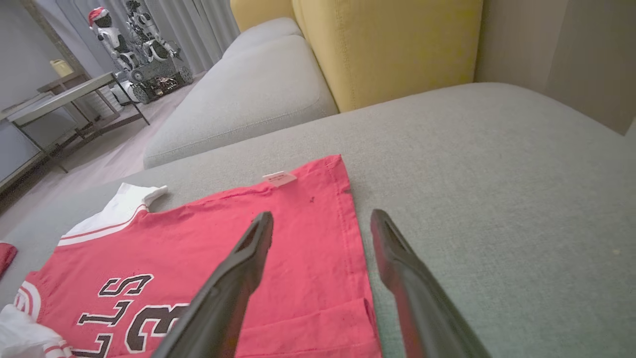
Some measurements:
Operator: camera to the spot at 143,136 longer than camera to the spot at 424,29? (Y/N)
Robot: Y
Operator: camera to the spot at 448,30 longer than camera to the table at pixel 64,97? (Y/N)
Robot: N
Operator: camera to the spot at 447,72 longer than camera to the spot at 311,179? (Y/N)
Robot: Y
Operator: camera to the spot at 458,236 longer than camera to the spot at 198,201? (Y/N)
Robot: N
Operator: how far is it the spot at 448,30 to the table at pixel 64,97
Robot: roughly 234.3 centimeters
